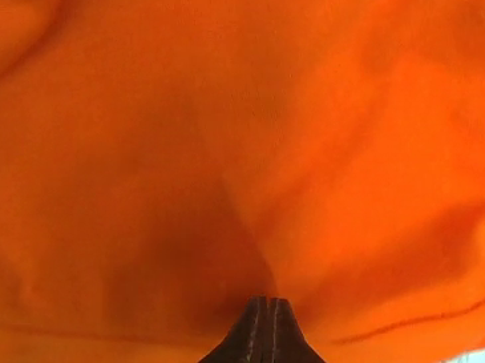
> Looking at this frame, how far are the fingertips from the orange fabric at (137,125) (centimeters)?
6.1 centimeters
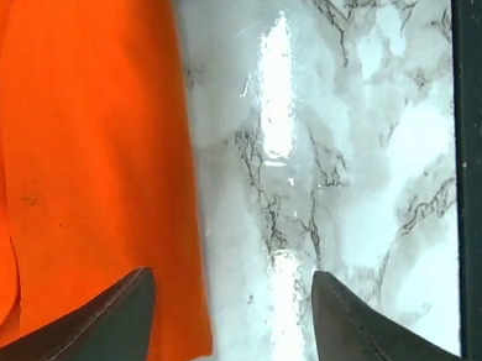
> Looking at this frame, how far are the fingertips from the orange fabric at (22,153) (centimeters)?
9.5 centimeters
